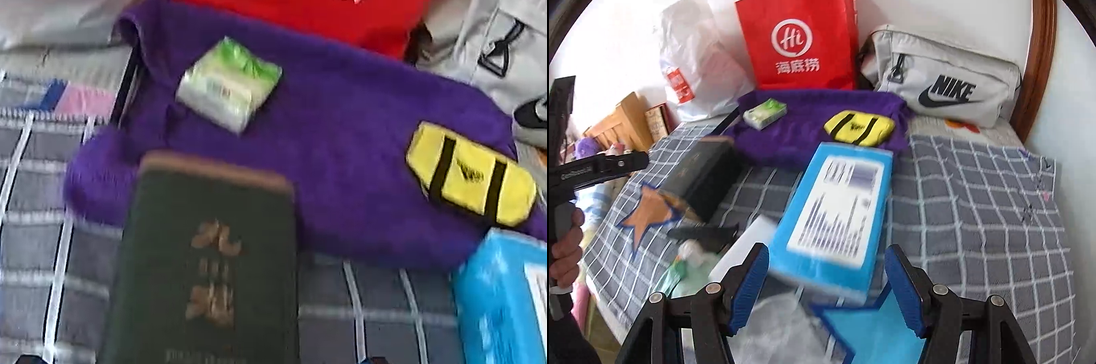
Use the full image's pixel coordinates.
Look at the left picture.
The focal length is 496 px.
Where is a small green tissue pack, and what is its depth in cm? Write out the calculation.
Position in the image: (229, 81)
Opposite edges: (194, 65), (264, 105)
Apparent size = sqrt((264 - 194)^2 + (105 - 65)^2) = 81 px
Actual size: about 5.8 cm
Distance from the camera = focal length * actual size / apparent size = 496 * 5.8 / 81 = 35.5 cm
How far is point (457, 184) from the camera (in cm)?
33.8
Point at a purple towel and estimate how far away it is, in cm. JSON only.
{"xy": [340, 152], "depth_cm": 35.6}
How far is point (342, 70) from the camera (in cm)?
40.6
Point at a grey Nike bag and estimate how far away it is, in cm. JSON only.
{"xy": [541, 71], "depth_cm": 38.9}
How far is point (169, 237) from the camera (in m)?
0.21
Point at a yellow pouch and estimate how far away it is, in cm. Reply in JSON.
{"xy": [470, 176], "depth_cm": 34.4}
